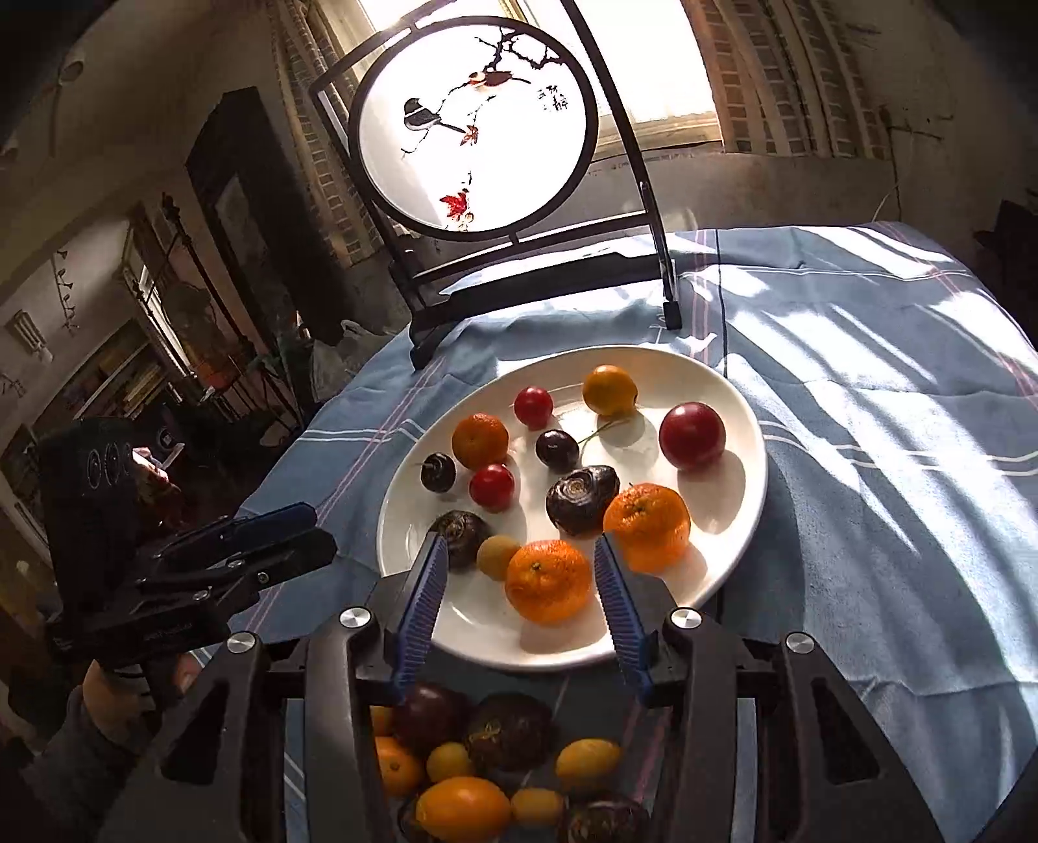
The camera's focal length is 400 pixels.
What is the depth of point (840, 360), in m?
0.25
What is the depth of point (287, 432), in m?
2.12
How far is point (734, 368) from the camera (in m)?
0.29
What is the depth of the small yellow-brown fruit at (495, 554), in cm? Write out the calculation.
Real size ≈ 2.5 cm
Edges: (486, 575), (505, 535)
Apparent size = sqrt((505 - 486)^2 + (575 - 535)^2) = 44 px
Distance from the camera = focal length * real size / apparent size = 400 * 2.5 / 44 = 22.7 cm
